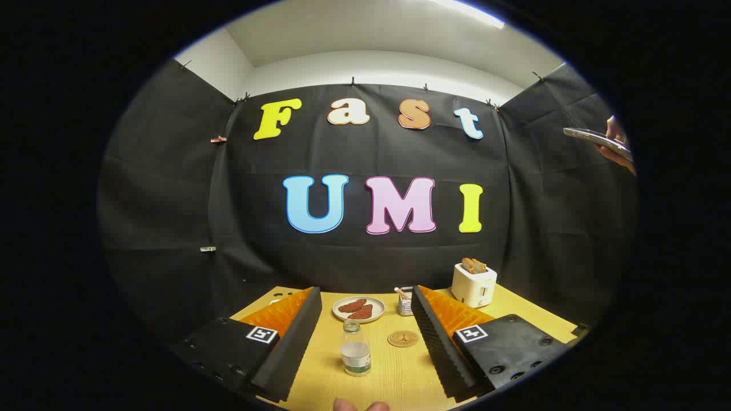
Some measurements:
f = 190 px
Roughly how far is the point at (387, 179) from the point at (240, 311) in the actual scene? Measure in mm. 941mm.
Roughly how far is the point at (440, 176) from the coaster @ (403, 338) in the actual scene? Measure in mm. 854mm.
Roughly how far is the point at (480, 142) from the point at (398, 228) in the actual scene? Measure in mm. 835mm.
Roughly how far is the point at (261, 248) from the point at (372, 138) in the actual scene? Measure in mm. 855mm.
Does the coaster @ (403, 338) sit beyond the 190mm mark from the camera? Yes.
